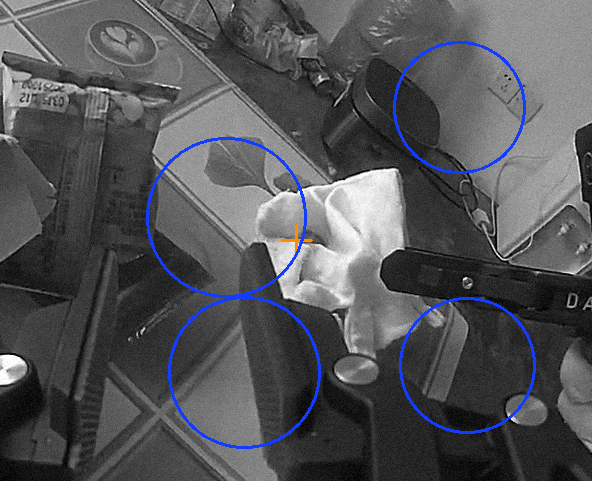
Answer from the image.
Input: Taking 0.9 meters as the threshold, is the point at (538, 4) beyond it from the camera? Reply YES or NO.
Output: YES
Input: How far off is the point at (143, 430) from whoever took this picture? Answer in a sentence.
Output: In this image, the depth of the point at (143, 430) is roughly 0.19 meters.
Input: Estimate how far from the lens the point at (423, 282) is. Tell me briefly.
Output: The scene depth at the point at (423, 282) is 0.21 meters.
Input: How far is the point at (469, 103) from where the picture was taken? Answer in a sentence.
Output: The estimated depth of the point at (469, 103) from the camera is 1.68 meters.
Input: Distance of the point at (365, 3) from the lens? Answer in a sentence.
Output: The estimated depth of the point at (365, 3) from the camera is 1.44 meters.
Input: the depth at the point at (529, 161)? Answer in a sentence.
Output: The z-distance from the camera to the point at (529, 161) is 1.70 meters.
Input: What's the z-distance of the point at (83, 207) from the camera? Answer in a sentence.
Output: The point at (83, 207) has a depth from the camera of 0.19 meters.
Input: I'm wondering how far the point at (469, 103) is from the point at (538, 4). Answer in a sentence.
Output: Between the point at (538, 4) and the point at (469, 103), the distance is 0.38 meters.
